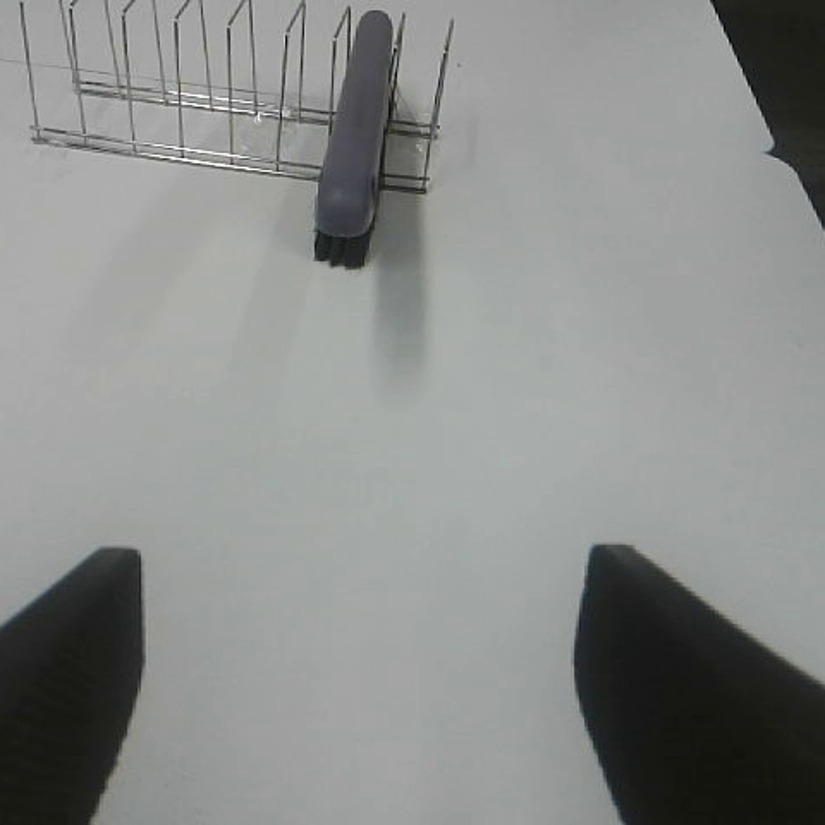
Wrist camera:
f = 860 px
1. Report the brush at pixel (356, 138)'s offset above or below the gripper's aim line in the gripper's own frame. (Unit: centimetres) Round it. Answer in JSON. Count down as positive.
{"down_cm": -3}
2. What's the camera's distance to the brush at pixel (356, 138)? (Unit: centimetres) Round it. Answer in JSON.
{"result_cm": 47}
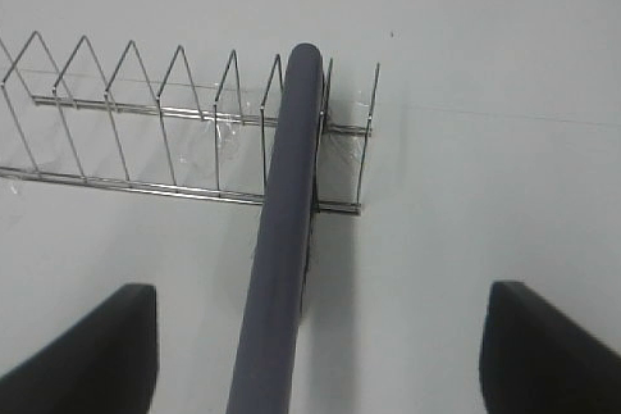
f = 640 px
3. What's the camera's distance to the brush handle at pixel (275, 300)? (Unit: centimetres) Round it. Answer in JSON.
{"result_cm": 34}
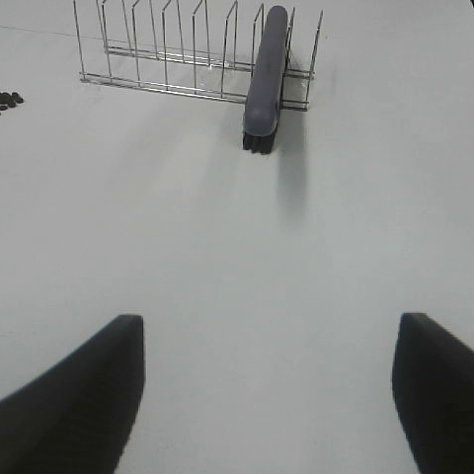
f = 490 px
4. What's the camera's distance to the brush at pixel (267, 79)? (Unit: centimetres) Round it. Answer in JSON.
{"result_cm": 47}
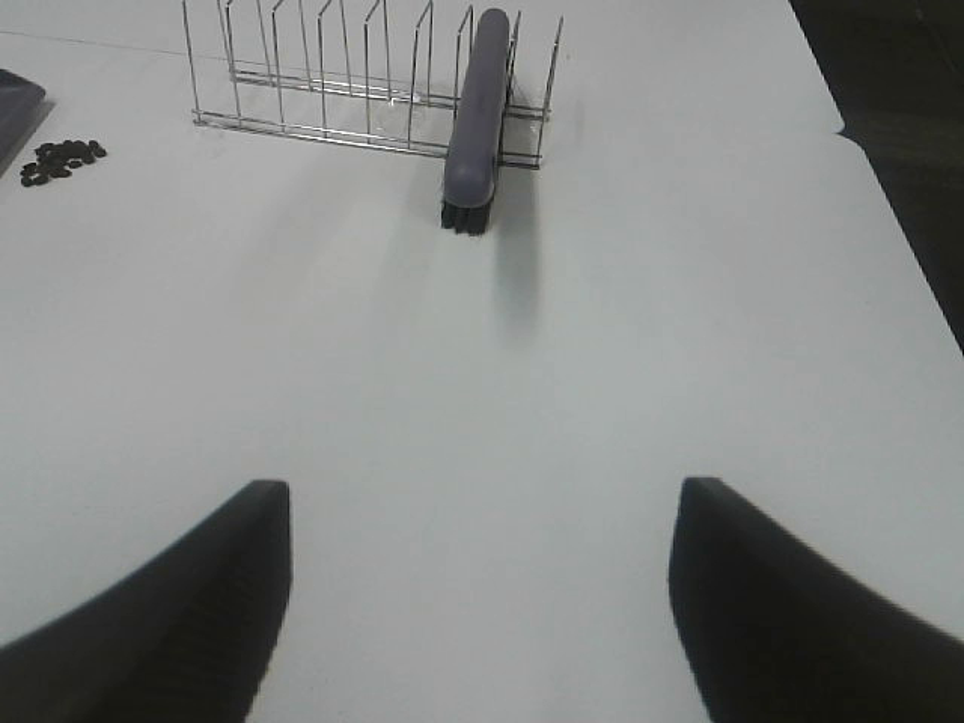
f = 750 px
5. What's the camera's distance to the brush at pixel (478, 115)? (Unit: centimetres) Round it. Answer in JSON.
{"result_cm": 48}
